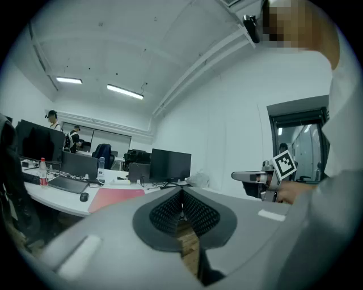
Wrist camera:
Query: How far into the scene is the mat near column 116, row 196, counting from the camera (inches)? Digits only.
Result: 21.4
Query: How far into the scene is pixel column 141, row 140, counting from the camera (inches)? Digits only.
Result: 149.8
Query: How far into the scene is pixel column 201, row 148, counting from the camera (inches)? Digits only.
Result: 57.5
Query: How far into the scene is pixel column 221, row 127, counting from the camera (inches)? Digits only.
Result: 47.4
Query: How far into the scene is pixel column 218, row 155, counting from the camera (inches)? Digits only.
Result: 46.2
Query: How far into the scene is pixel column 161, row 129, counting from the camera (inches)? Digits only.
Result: 136.2
